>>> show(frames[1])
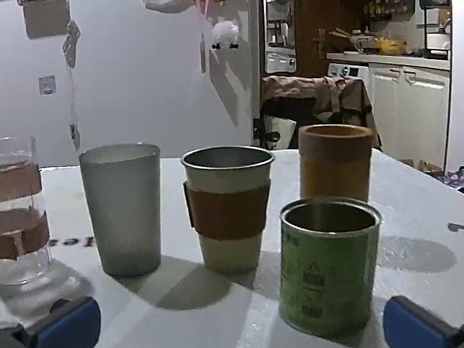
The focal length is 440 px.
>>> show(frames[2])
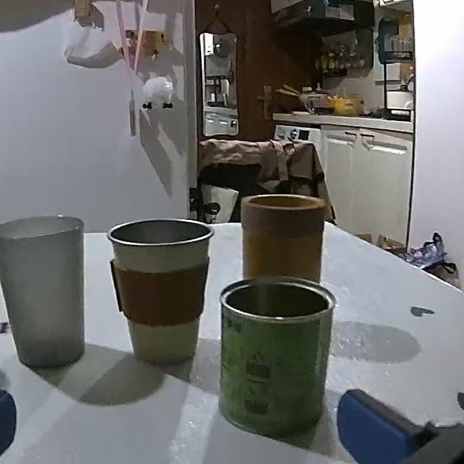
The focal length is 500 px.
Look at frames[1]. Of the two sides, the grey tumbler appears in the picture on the left.
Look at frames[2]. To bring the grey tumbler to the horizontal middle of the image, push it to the right.
